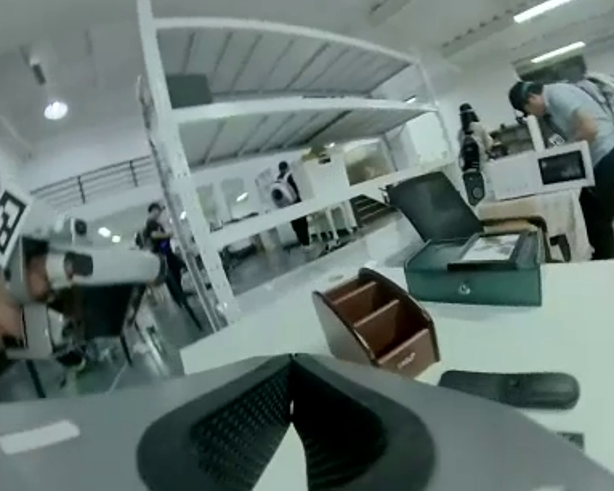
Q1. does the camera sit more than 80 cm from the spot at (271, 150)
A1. yes

